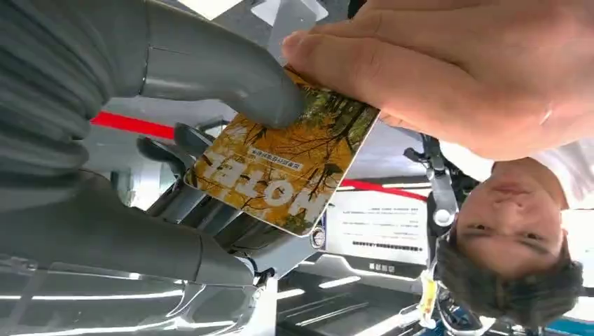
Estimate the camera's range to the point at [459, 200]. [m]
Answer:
approximately 1.546 meters
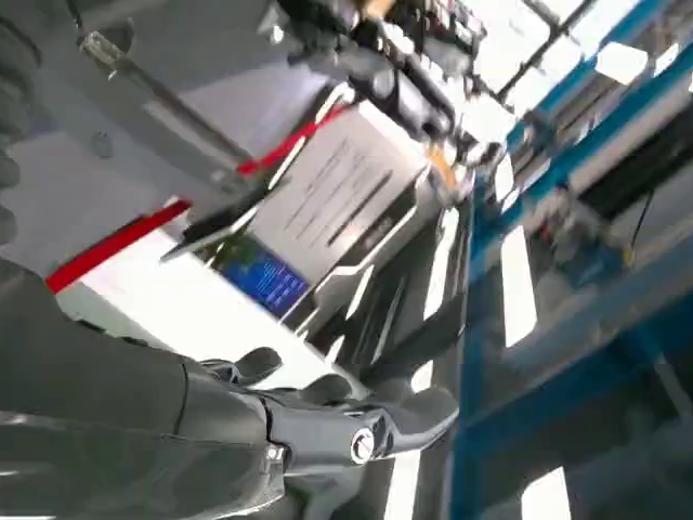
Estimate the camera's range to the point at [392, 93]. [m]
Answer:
approximately 1.958 meters
